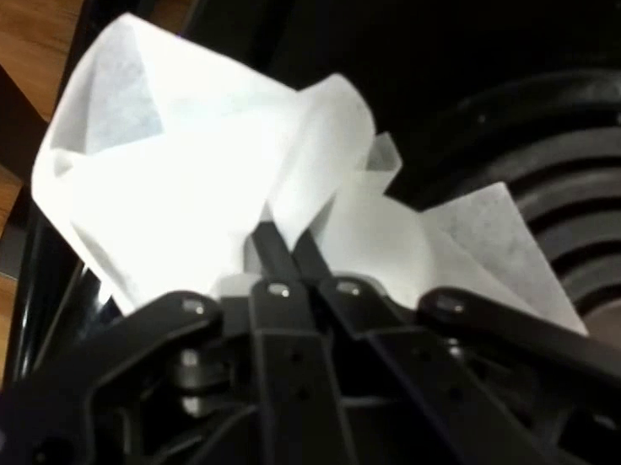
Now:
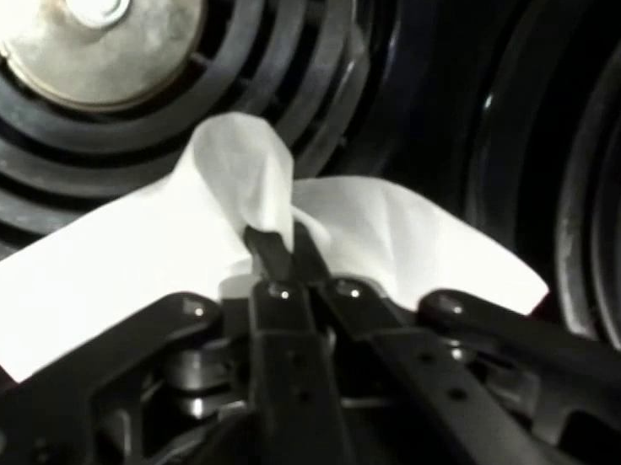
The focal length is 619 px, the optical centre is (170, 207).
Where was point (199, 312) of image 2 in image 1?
on the gripper
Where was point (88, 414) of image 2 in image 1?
on the gripper
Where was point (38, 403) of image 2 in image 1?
on the gripper
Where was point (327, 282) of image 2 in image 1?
on the gripper
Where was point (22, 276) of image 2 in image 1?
out of view
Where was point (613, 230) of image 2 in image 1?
out of view
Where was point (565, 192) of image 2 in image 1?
out of view
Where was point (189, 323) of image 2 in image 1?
on the gripper
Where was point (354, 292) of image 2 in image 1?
on the gripper
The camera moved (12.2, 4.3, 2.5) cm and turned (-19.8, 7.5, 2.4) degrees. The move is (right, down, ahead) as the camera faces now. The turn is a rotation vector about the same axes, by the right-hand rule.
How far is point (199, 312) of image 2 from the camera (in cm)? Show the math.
In image 1: it moves with the camera, so can't triangulate
Estimated depth ≈ 11.8 cm
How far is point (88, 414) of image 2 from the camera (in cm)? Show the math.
In image 1: it moves with the camera, so can't triangulate
Estimated depth ≈ 9.2 cm
